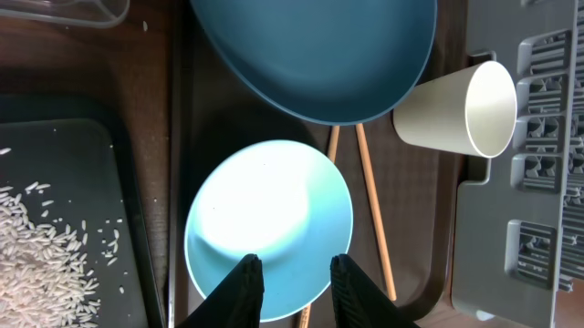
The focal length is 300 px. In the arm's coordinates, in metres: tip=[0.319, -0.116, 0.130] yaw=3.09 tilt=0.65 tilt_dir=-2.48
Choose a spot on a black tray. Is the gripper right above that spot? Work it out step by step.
Black tray: at (64, 135)
Going straight down, the gripper lands at: (204, 206)
Error right in the image ≈ -0.077 m
Error up in the image ≈ 0.046 m
Image right, in the arm's axes = (cos(yaw), sin(yaw)) = (cos(3.09), sin(3.09)) = (-0.999, 0.052)
Image up, in the arm's axes = (-sin(yaw), cos(yaw)) = (-0.052, -0.999)
Move = error right × image right + error up × image up = -0.077 × (-0.999, 0.052) + 0.046 × (-0.052, -0.999) = (0.075, -0.050) m
Goal = tip + move = (0.319, -0.116) + (0.075, -0.050) = (0.394, -0.166) m
Length of the move = √(0.075² + (-0.050)²) = 0.090 m
Lined up (within 0.02 m)? 0.090 ≥ 0.02, so no
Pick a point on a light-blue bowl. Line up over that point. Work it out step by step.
Light-blue bowl: at (272, 209)
Going straight down, the gripper lands at: (204, 206)
Error right in the image ≈ 0.056 m
Error up in the image ≈ -0.009 m
Image right, in the arm's axes = (cos(yaw), sin(yaw)) = (cos(3.09), sin(3.09)) = (-0.999, 0.052)
Image up, in the arm's axes = (-sin(yaw), cos(yaw)) = (-0.052, -0.999)
Move = error right × image right + error up × image up = 0.056 × (-0.999, 0.052) + (-0.009) × (-0.052, -0.999) = (-0.055, 0.012) m
Goal = tip + move = (0.319, -0.116) + (-0.055, 0.012) = (0.264, -0.104) m
Length of the move = √((-0.055)² + 0.012²) = 0.056 m
Lined up before the move (within 0.02 m)? 0.056 ≥ 0.02, so no
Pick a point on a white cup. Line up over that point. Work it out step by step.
White cup: at (454, 117)
Going straight down, the gripper lands at: (204, 206)
Error right in the image ≈ 0.174 m
Error up in the image ≈ 0.064 m
Image right, in the arm's axes = (cos(yaw), sin(yaw)) = (cos(3.09), sin(3.09)) = (-0.999, 0.052)
Image up, in the arm's axes = (-sin(yaw), cos(yaw)) = (-0.052, -0.999)
Move = error right × image right + error up × image up = 0.174 × (-0.999, 0.052) + 0.064 × (-0.052, -0.999) = (-0.177, -0.055) m
Goal = tip + move = (0.319, -0.116) + (-0.177, -0.055) = (0.142, -0.171) m
Length of the move = √((-0.177)² + (-0.055)²) = 0.185 m
Lined up before the move (within 0.02 m)? 0.185 ≥ 0.02, so no
